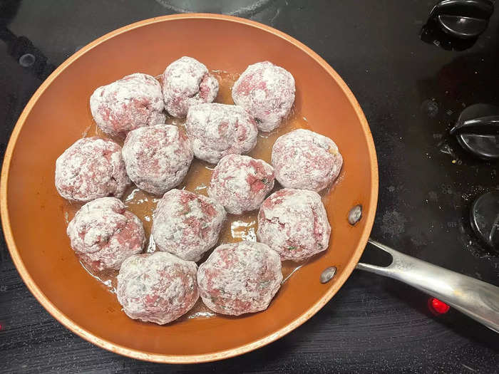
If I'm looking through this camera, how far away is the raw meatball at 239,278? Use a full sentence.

The distance from the camera to the raw meatball at 239,278 is 0.338 metres.

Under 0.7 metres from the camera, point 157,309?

yes

